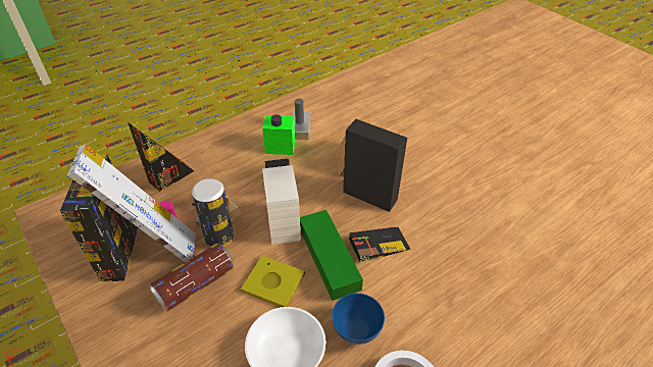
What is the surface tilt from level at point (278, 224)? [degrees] Roughly 90 degrees.
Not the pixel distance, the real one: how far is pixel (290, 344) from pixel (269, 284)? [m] Roughly 0.114 metres.
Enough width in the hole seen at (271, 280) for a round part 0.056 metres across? No.
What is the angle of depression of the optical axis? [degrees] Roughly 46 degrees.
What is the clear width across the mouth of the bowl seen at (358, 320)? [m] Roughly 0.079 metres.
